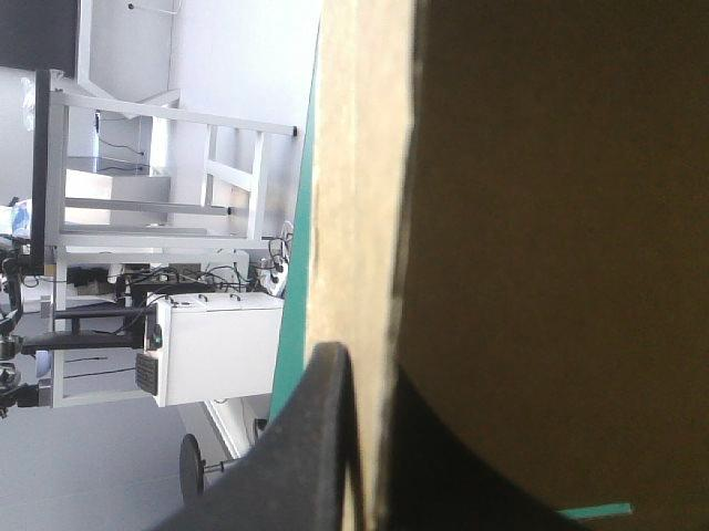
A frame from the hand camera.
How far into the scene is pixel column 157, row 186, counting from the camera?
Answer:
11.7 ft
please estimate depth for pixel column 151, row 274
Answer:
8.6 ft
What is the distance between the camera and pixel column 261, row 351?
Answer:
8.0 ft
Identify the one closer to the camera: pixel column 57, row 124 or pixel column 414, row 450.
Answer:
pixel column 414, row 450
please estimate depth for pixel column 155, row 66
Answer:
13.0 ft
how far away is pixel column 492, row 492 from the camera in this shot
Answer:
0.2 ft
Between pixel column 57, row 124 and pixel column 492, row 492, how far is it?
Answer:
7.5 ft
